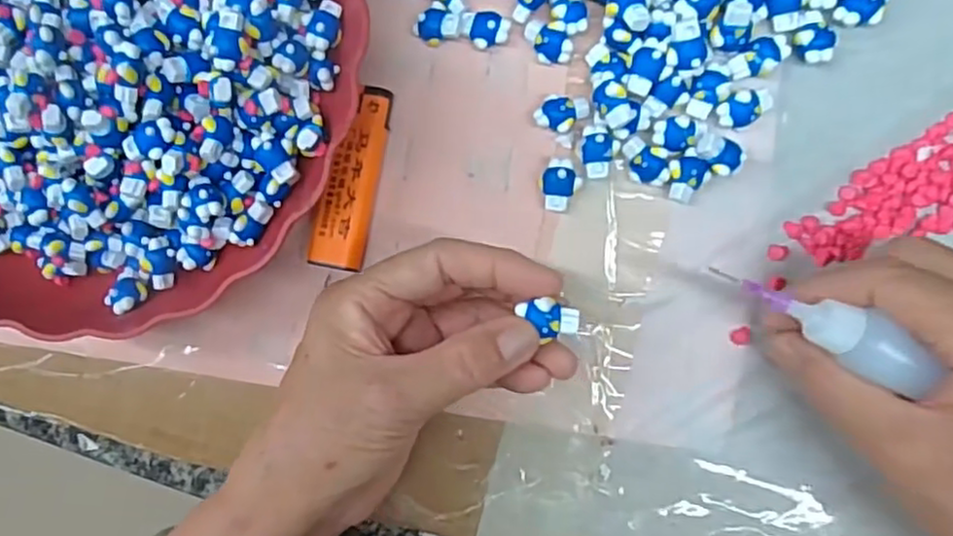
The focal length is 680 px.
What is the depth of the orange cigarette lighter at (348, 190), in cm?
30.1
